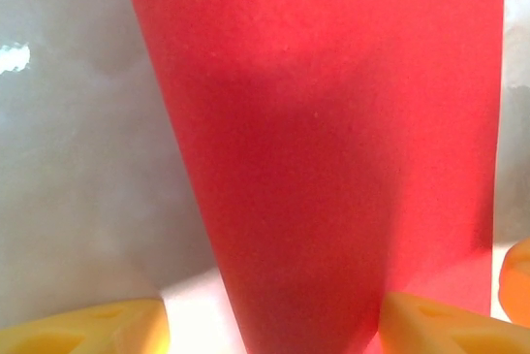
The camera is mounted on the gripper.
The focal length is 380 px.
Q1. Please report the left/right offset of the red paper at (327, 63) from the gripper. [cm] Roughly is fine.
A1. 1 centimeter to the right

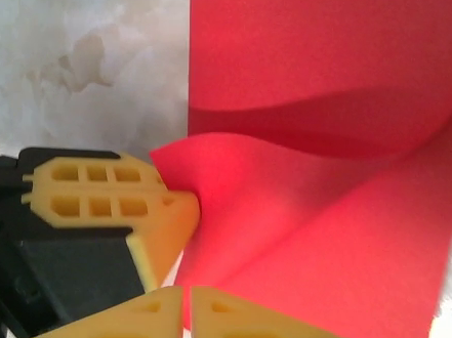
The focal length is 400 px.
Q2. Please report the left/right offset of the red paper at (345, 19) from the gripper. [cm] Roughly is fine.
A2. 5 centimeters to the right

